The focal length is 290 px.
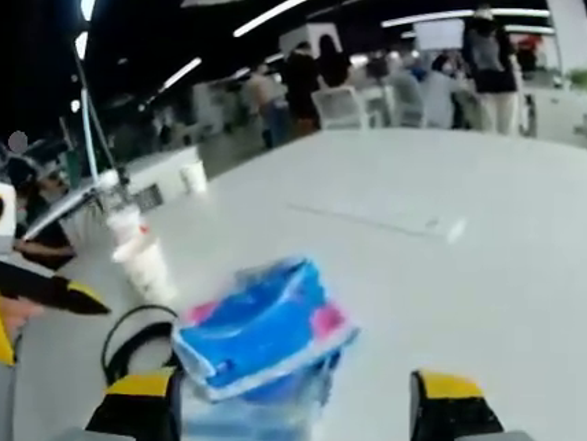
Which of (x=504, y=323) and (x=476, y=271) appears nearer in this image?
(x=504, y=323)

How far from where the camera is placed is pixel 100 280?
45.8cm

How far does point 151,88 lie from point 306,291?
16.523 feet

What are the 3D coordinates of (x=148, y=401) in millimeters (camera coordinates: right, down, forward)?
(-49, 60, 75)

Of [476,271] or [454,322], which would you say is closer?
[454,322]

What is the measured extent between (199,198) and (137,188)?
1455mm

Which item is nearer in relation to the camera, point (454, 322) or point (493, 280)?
point (454, 322)

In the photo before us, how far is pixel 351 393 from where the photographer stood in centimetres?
18.0

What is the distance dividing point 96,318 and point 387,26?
452.7 centimetres

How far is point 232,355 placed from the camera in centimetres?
21.0

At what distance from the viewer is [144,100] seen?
160.14 inches

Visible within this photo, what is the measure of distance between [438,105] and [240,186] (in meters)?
2.487

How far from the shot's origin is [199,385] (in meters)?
0.189

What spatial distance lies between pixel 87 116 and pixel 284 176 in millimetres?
530

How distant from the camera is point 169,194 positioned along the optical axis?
2.040 metres

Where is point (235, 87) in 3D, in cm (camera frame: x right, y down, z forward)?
(-97.8, -228.1, 451.8)

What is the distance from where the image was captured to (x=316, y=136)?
1.096m

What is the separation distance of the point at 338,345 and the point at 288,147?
0.899m

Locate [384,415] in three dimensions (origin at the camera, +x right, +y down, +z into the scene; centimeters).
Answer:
(6.2, 13.0, 15.6)

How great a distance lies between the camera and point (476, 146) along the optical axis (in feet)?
1.963

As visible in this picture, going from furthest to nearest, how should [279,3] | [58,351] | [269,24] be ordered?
[269,24] > [279,3] > [58,351]

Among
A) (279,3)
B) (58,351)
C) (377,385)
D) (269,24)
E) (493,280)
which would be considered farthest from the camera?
(269,24)

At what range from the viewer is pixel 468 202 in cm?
37.7
